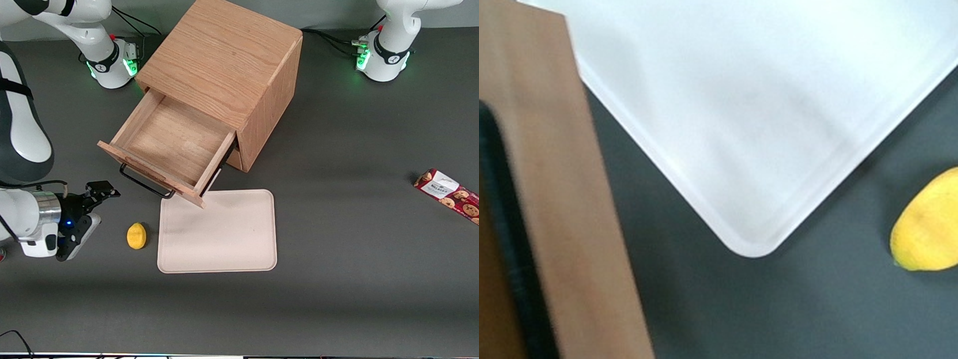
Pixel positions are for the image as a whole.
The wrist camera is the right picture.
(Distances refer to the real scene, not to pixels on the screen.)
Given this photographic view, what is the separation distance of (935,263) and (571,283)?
0.798ft

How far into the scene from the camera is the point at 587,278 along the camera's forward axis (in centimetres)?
28.1

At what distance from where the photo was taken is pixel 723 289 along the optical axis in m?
0.477

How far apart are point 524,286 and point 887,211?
27.9 cm

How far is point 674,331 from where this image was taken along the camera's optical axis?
19.97 inches

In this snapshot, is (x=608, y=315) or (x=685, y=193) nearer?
(x=608, y=315)

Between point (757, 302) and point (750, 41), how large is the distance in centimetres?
22.5

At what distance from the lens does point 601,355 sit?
27.1cm

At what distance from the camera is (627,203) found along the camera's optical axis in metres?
0.517

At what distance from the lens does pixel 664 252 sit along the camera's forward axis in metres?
0.503

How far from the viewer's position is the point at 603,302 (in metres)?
0.286

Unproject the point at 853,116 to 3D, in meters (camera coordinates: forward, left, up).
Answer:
(0.403, -0.105, 0.049)

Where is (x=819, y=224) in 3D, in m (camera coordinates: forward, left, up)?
(0.426, -0.083, -0.038)

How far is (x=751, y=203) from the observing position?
0.451m

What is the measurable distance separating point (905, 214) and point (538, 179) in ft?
0.806

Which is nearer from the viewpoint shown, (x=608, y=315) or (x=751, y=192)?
(x=608, y=315)

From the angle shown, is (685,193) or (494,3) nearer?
(494,3)
